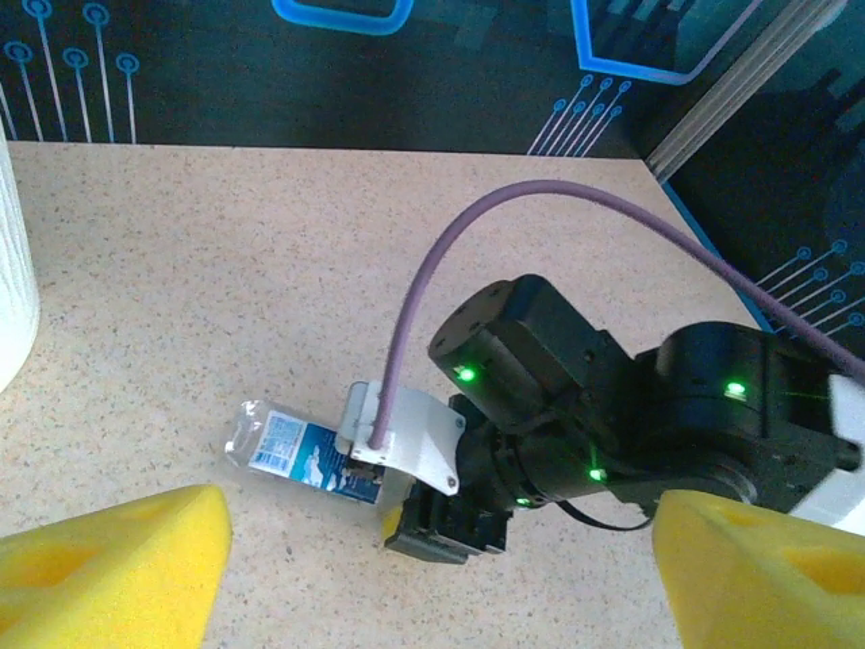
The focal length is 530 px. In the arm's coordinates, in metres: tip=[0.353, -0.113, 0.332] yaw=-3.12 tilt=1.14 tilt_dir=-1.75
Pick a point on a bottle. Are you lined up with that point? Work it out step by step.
Bottle: at (291, 449)
Spot straight below the gripper: (243, 643)
Gap right in the picture ~ 0.001 m
Gap up in the picture ~ 0.111 m
Picture right, in the arm's axes = (cos(yaw), sin(yaw)) = (cos(-3.12), sin(-3.12)) = (-1.000, -0.022)
Picture up, in the arm's axes = (-sin(yaw), cos(yaw)) = (0.022, -1.000)
Move = gap right * picture right + gap up * picture up = 0.001 * (-1.000, -0.022) + 0.111 * (0.022, -1.000) = (0.001, -0.111) m
New position = tip + move = (0.353, -0.113) + (0.001, -0.111) = (0.354, -0.224) m
Distance to move = sqrt(0.001**2 + (-0.111)**2) = 0.111 m
Lined up (within 0.02 m)? 0.111 >= 0.02, so no
